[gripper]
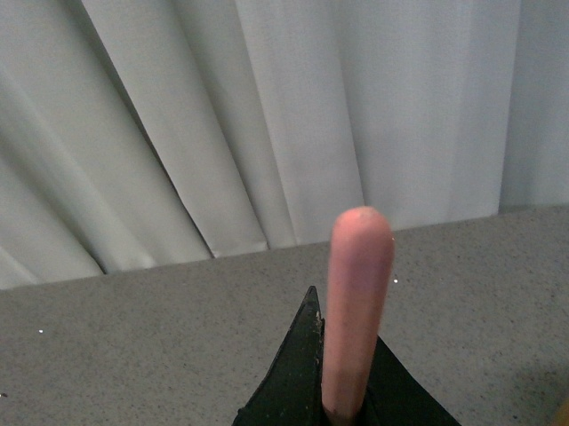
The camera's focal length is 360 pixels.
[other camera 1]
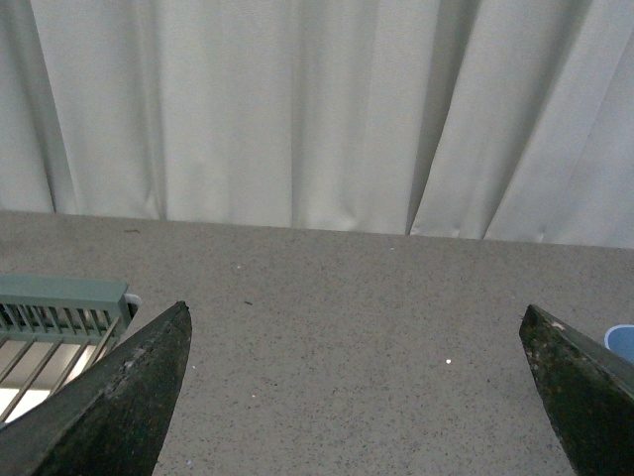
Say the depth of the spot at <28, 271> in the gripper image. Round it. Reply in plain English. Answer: Approximately 56 cm.
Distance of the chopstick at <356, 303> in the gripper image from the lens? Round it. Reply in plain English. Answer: That's 5 cm.
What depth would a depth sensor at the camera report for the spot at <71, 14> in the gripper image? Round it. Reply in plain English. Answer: The depth is 32 cm.
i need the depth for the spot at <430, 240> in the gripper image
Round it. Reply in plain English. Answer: 44 cm.
